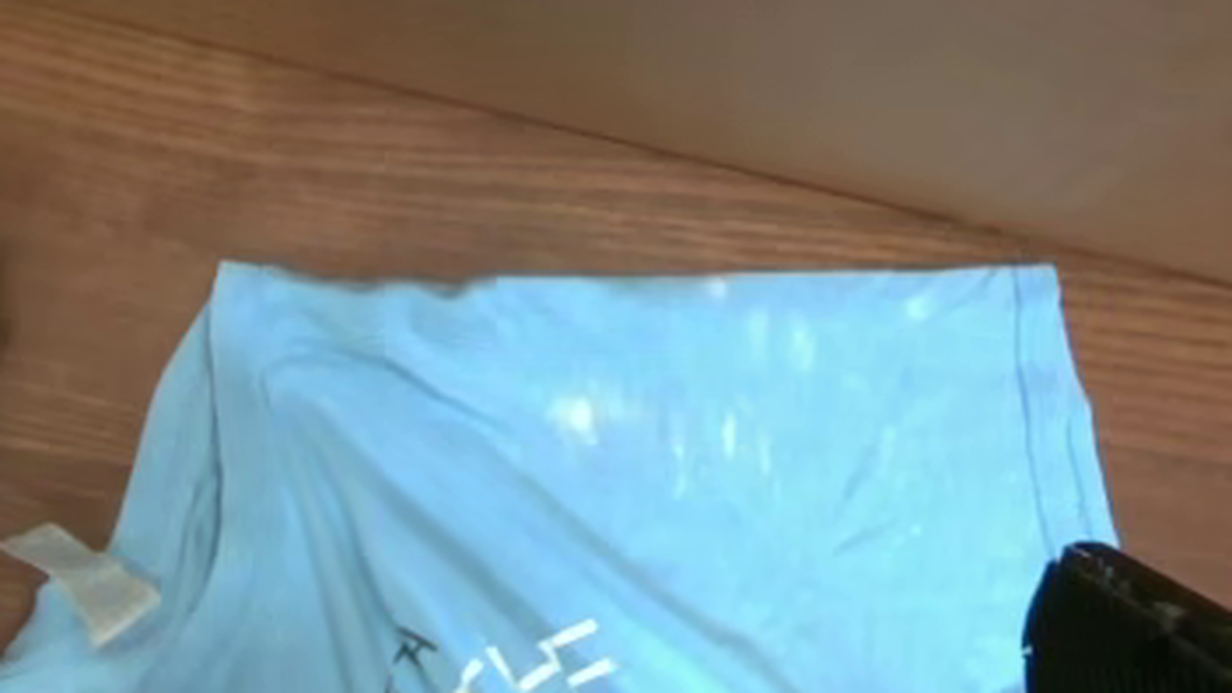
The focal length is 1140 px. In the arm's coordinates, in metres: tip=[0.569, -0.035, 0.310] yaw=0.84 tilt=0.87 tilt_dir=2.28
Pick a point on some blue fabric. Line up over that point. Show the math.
Blue fabric: pixel (593, 540)
Where the gripper would land: (352, 640)
Offset right in the image ≈ 0.083 m
Offset up in the image ≈ 0.034 m
Image right, in the arm's axes = (cos(yaw), sin(yaw)) = (cos(0.84), sin(0.84)) = (0.667, 0.745)
Image up, in the arm's axes = (-sin(yaw), cos(yaw)) = (-0.745, 0.667)
Move = offset right · image right + offset up · image up = 0.083 · (0.667, 0.745) + 0.034 · (-0.745, 0.667) = (0.030, 0.085) m
Target = tip + move = (0.569, -0.035) + (0.030, 0.085) = (0.599, 0.050) m
Length of the move = √(0.030² + 0.085²) = 0.090 m
Already lined up (within 0.02 m)? 0.090 ≥ 0.02, so no
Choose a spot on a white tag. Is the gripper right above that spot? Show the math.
White tag: pixel (113, 596)
Where the gripper would land: (352, 640)
Offset right in the image ≈ -0.079 m
Offset up in the image ≈ 0.012 m
Image right, in the arm's axes = (cos(yaw), sin(yaw)) = (cos(0.84), sin(0.84)) = (0.667, 0.745)
Image up, in the arm's axes = (-sin(yaw), cos(yaw)) = (-0.745, 0.667)
Move = offset right · image right + offset up · image up = -0.079 · (0.667, 0.745) + 0.012 · (-0.745, 0.667) = (-0.062, -0.051) m
Target = tip + move = (0.569, -0.035) + (-0.062, -0.051) = (0.507, -0.086) m
Length of the move = √((-0.062)² + (-0.051)²) = 0.080 m
Lined up (within 0.02 m)? 0.080 ≥ 0.02, so no
